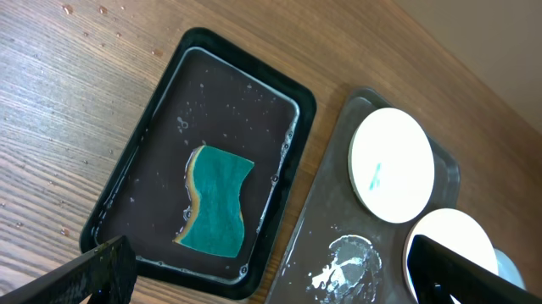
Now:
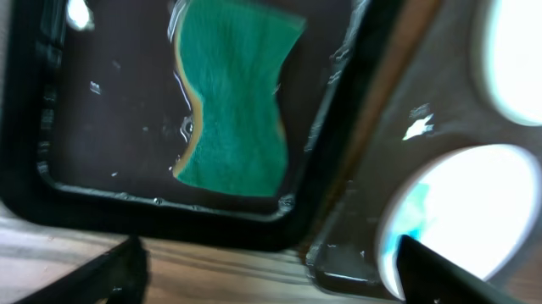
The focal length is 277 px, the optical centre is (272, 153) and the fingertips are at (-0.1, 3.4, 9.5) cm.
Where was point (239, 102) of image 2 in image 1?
[220, 198]
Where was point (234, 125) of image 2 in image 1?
[217, 211]
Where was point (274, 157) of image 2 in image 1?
[237, 232]
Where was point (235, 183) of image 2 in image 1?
[214, 247]
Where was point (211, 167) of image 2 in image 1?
[201, 235]
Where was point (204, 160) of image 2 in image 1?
[197, 230]
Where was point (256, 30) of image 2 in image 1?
[231, 163]
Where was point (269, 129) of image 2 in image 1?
[235, 215]
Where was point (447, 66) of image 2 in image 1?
[335, 187]
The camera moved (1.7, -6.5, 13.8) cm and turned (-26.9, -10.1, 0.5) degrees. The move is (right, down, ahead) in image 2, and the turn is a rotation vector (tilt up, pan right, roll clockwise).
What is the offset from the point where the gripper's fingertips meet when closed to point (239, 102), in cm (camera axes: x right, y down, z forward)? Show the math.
In image 1: (220, 198)
Lens distortion: small
Without the rotation = (220, 198) rotated by (26.9, 10.1, -0.5) degrees = (269, 65)
Parallax in y = 65 − 102 = -37 px
Pixels from centre = 65 − 153 = -88 px
Depth = (focal length × move down − pixels from centre × move ahead) ÷ parallax = (277 × (-6.5) − (-88) × 13.8) ÷ (-37) = (-1800.5 − (-1214.4)) ÷ (-37) = -586.1 ÷ (-37) = 15.8 cm
Right of the camera = (x − centre x) × depth ÷ focal length = (239 − 272) × 15.8 ÷ 277 = -1.9 cm
Down from the camera = (y − centre y) × depth ÷ focal length = (102 − 153) × 15.8 ÷ 277 = -2.9 cm
Offset = (right, down, depth) − fingertips = (-1.9, -2.9, 15.8) − (-0.1, 3.4, 9.5) = (-1.8, -6.3, 6.3) cm
Would closing now pinch that exact spot? no
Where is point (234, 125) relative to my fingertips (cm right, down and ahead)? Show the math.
In image 1: (217, 211)
Lens distortion: small
Without the rotation = (217, 211) rotated by (26.9, 10.1, -0.5) degrees = (267, 78)
Parallax in y = 78 − 125 = -47 px
Pixels from centre = 78 − 153 = -75 px
Depth = (focal length × move down − pixels from centre × move ahead) ÷ parallax = (277 × (-6.5) − (-75) × 13.8) ÷ (-47) = (-1800.5 − (-1035)) ÷ (-47) = -765.5 ÷ (-47) = 16.3 cm
Right of the camera = (x − centre x) × depth ÷ focal length = (234 − 272) × 16.3 ÷ 277 = -2.2 cm
Down from the camera = (y − centre y) × depth ÷ focal length = (125 − 153) × 16.3 ÷ 277 = -1.6 cm
Offset = (right, down, depth) − fingertips = (-2.2, -1.6, 16.3) − (-0.1, 3.4, 9.5) = (-2.1, -5.0, 6.8) cm
Would closing now pinch that exact spot? no
